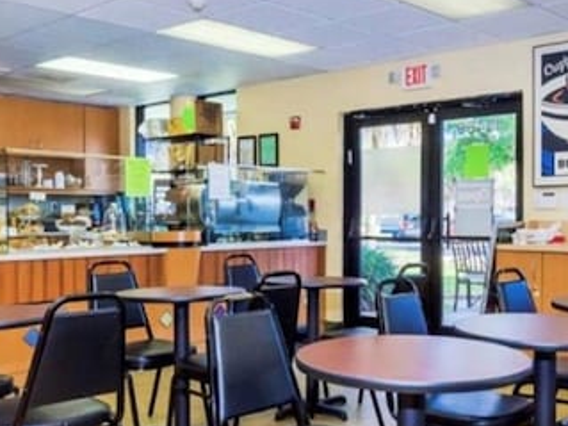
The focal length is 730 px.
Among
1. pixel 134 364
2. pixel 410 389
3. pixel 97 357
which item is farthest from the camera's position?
pixel 134 364

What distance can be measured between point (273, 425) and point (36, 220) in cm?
387

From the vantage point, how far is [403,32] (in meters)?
5.84

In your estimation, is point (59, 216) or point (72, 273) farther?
point (59, 216)

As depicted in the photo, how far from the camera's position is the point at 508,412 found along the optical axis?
2579mm

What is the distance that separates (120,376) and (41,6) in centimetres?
337

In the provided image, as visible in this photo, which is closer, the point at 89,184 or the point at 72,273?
the point at 72,273

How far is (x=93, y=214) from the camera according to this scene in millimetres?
7114

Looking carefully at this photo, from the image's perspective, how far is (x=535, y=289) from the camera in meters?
5.30

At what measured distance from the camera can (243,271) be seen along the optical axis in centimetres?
494

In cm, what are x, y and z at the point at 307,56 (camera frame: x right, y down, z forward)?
(22, -142, 669)

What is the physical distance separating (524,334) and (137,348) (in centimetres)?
219

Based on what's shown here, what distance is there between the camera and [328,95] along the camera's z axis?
7.40 m

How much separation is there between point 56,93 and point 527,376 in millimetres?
7689

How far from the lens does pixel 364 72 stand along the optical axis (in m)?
7.10

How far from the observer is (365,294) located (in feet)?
24.2

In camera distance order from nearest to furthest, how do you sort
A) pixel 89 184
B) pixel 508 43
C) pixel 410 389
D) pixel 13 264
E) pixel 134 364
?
pixel 410 389 → pixel 134 364 → pixel 13 264 → pixel 508 43 → pixel 89 184

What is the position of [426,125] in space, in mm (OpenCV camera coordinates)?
(1321, -804, 6718)

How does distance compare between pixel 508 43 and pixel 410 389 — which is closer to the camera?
pixel 410 389

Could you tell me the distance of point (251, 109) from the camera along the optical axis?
8162mm

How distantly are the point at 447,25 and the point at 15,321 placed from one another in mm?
4076

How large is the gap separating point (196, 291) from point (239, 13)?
7.72ft

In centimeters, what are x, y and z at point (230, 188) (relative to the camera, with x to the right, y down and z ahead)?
(-46, -21, 637)
